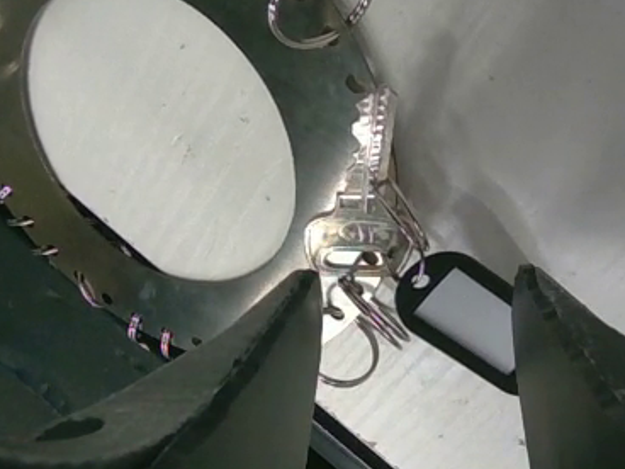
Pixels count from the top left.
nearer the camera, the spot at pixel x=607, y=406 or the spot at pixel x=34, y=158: the spot at pixel x=607, y=406
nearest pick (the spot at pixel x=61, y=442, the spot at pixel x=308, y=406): the spot at pixel x=61, y=442
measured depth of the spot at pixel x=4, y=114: 22.4 cm
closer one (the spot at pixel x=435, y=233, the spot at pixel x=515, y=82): the spot at pixel x=515, y=82
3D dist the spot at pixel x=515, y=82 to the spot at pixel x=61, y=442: 11.0 cm
